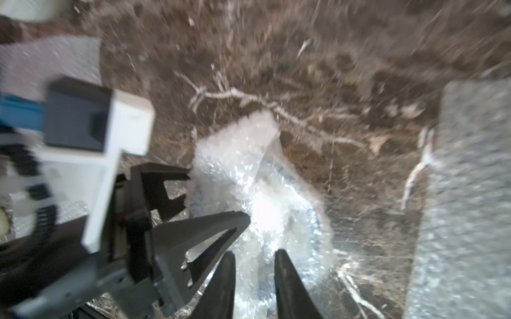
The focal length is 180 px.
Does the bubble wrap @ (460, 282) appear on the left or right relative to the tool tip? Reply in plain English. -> To center on the bubble wrap @ (460, 282), the arm must translate right.
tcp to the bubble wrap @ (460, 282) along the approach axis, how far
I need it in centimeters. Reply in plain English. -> The fingertips would draw level with the bubble wrap @ (460, 282) after a forward move of 3.2 centimeters.
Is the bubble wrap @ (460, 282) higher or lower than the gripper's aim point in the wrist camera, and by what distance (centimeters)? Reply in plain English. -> On the wrist cam picture, the bubble wrap @ (460, 282) is away from where the fingers aim, vertically, by 7.1 centimeters down.
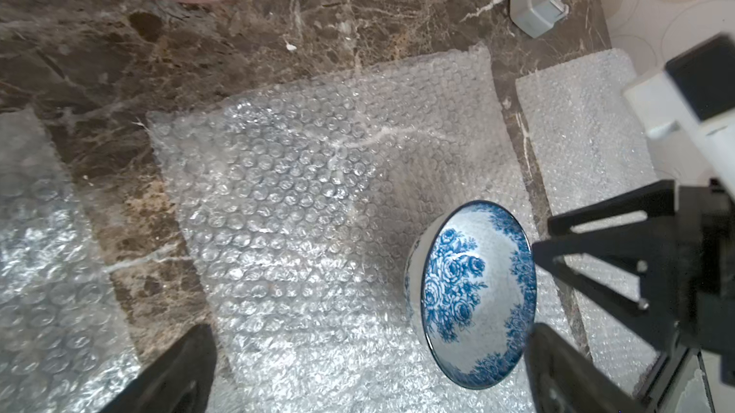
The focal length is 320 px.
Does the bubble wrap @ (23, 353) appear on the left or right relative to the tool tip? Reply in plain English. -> To center on the bubble wrap @ (23, 353), the arm must translate left.
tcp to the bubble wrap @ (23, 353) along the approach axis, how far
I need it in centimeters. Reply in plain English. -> The fingertips would draw level with the bubble wrap @ (23, 353) after a forward move of 3.2 centimeters.
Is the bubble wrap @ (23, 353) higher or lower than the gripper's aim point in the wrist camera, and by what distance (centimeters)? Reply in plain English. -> On the wrist cam picture, the bubble wrap @ (23, 353) is away from where the fingers aim, vertically, by 5.3 centimeters down.
